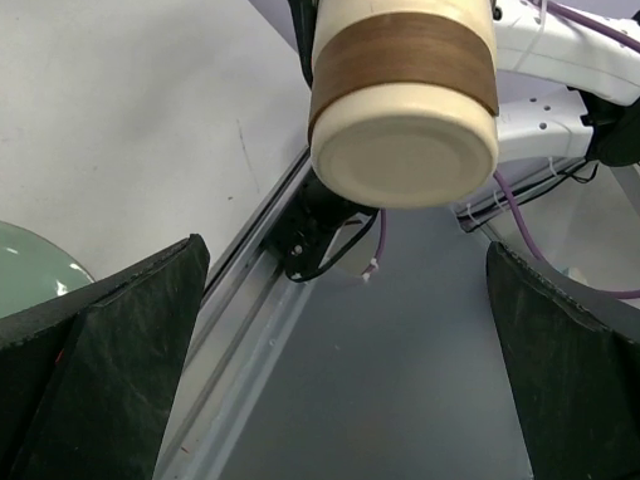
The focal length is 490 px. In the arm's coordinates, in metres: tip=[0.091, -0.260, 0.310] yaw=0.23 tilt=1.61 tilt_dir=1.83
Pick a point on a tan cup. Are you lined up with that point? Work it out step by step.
Tan cup: pixel (404, 104)
Going straight down, the gripper lands at: (28, 442)
Gap right in the image: about -0.011 m, after correcting for the viewing angle (in raw pixels, the point is right of the landing spot)
Gap up in the image: about 0.027 m
Image right, in the arm's axes = (cos(yaw), sin(yaw)) = (cos(0.23), sin(0.23)) = (0.974, 0.228)
Image up, in the arm's axes = (-sin(yaw), cos(yaw)) = (-0.228, 0.974)
Move = gap right * image right + gap up * image up = -0.011 * (0.974, 0.228) + 0.027 * (-0.228, 0.974) = (-0.017, 0.024) m
Goal = tip + move = (0.091, -0.260) + (-0.017, 0.024) = (0.074, -0.236) m
Distance to move = sqrt((-0.017)^2 + 0.024^2) = 0.029 m
Lined up (within 0.02 m)? 0.029 >= 0.02, so no
